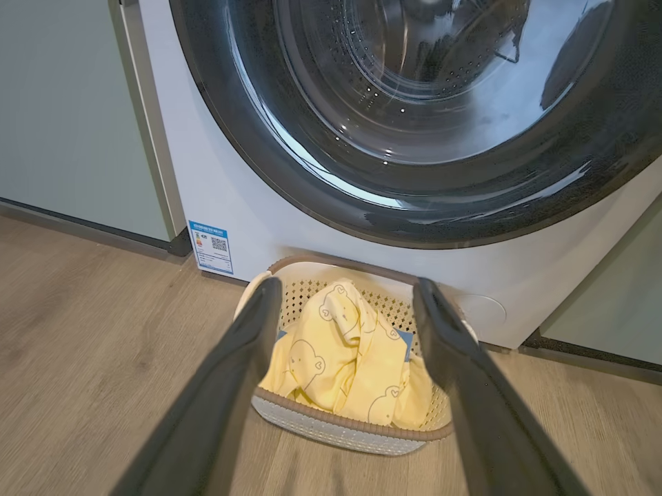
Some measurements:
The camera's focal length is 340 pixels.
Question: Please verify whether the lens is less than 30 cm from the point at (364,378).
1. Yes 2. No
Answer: 2.

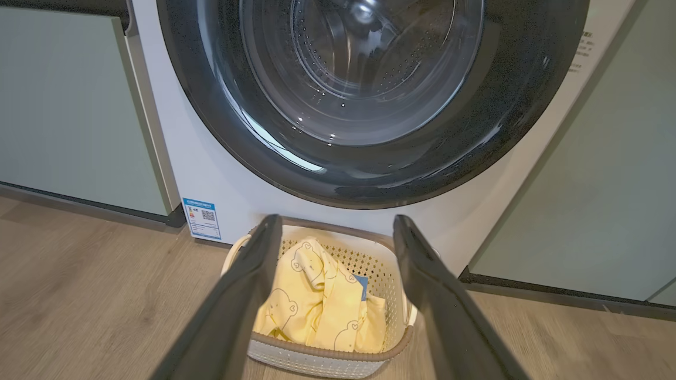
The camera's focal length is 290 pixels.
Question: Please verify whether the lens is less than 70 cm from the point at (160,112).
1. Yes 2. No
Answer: 1.

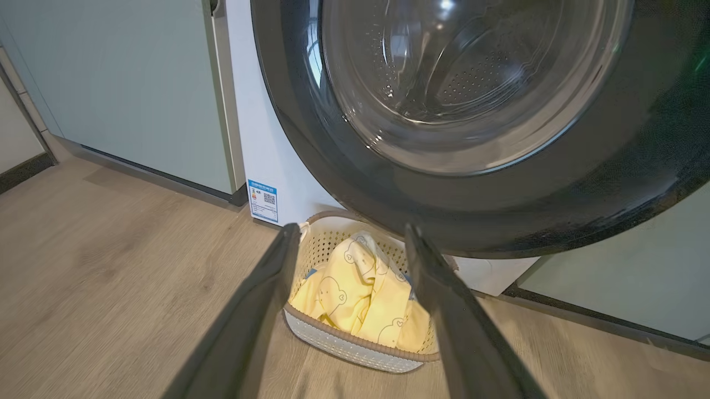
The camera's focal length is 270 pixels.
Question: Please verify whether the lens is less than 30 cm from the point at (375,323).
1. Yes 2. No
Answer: 2.

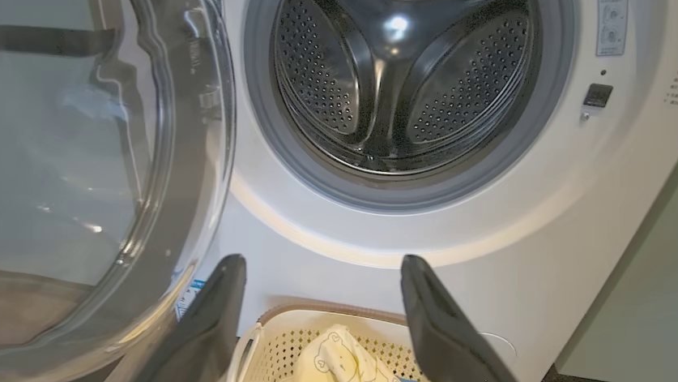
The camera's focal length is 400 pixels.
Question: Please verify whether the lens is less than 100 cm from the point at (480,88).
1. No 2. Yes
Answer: 2.

